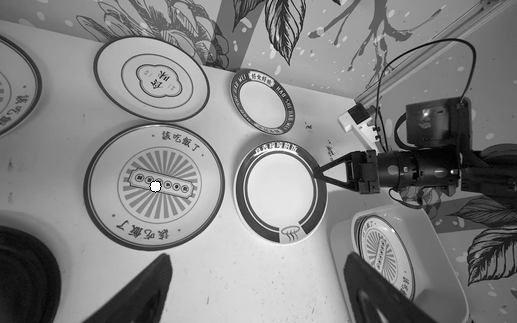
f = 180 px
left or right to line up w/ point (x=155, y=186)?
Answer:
left
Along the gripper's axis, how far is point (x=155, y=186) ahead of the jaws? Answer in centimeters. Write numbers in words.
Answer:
sixteen centimetres
